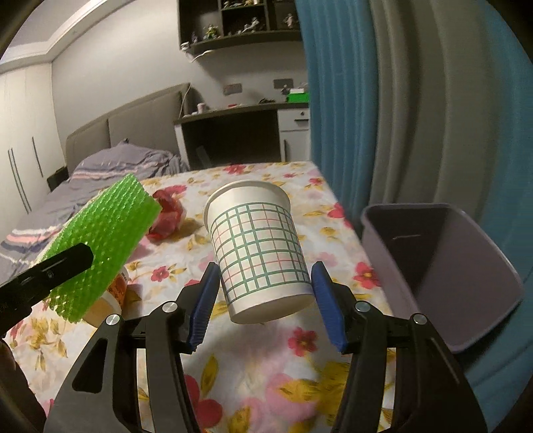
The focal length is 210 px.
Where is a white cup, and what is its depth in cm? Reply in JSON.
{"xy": [249, 223], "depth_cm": 11.8}
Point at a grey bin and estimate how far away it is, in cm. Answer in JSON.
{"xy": [435, 263], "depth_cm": 30.7}
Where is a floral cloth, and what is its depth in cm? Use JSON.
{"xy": [274, 376], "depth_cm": 14.3}
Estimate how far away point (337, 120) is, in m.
0.730
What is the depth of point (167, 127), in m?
1.460
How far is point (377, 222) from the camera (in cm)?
28.6
